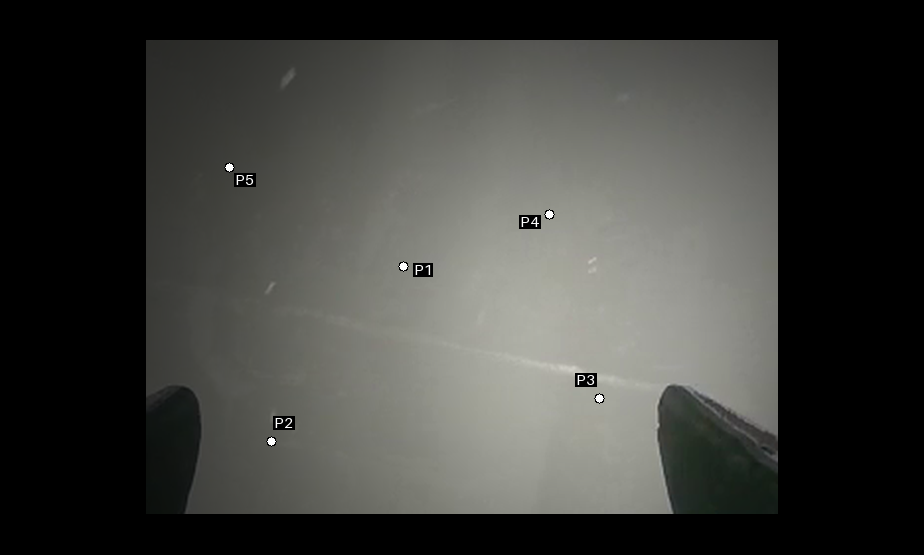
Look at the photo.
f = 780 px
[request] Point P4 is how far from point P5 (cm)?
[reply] Approx. 17 centimeters.
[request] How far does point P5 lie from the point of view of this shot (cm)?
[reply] Approx. 40 centimeters.
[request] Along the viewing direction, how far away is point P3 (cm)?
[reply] Approx. 42 centimeters.
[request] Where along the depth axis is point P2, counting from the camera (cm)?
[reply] Approx. 42 centimeters.
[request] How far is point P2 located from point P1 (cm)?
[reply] Approx. 12 centimeters.
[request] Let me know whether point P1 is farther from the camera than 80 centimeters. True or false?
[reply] False.
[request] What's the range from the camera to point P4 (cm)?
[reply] Approx. 40 centimeters.
